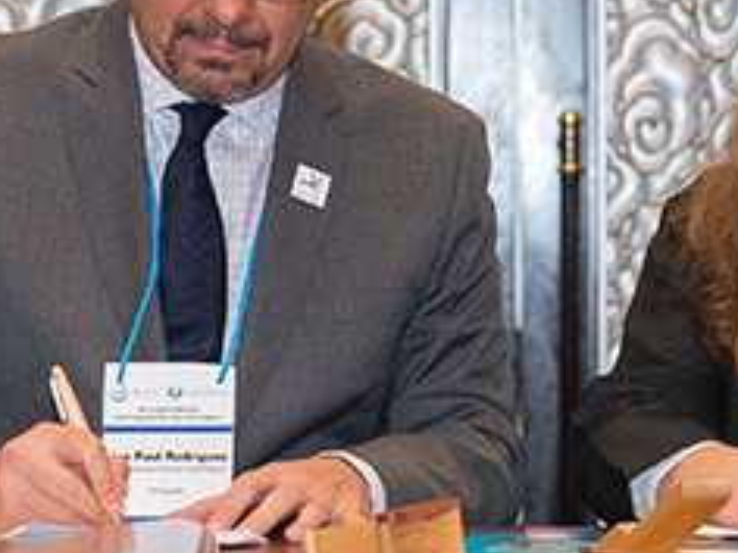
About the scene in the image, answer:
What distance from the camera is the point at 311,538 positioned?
5.98ft

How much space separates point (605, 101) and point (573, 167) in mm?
143

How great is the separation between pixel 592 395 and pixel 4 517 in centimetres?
80

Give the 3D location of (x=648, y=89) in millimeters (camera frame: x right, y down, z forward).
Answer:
(532, -359, 5011)

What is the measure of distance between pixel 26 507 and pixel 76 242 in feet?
1.89

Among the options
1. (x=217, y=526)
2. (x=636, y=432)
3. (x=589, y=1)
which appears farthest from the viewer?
(x=589, y=1)

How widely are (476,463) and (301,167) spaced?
39 centimetres

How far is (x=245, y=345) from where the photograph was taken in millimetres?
2796

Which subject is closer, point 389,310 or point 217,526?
point 217,526

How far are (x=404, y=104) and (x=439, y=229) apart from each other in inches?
6.8

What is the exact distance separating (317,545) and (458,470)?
0.93m

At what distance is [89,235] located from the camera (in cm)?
282

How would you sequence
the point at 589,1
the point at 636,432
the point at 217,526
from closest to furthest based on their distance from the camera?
1. the point at 217,526
2. the point at 636,432
3. the point at 589,1

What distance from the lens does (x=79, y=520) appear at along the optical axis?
2.27 meters

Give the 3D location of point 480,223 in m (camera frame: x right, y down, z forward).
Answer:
(0.13, -0.06, 2.99)

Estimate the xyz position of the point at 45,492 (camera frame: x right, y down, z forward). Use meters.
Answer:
(-0.28, 0.19, 2.27)

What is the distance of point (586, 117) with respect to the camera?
5.00 meters

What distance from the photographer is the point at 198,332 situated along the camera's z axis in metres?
2.81

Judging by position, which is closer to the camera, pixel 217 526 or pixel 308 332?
pixel 217 526

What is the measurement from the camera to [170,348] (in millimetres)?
2809

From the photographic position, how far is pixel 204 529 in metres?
2.11

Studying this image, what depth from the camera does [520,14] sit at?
16.3 feet

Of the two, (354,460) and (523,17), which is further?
(523,17)
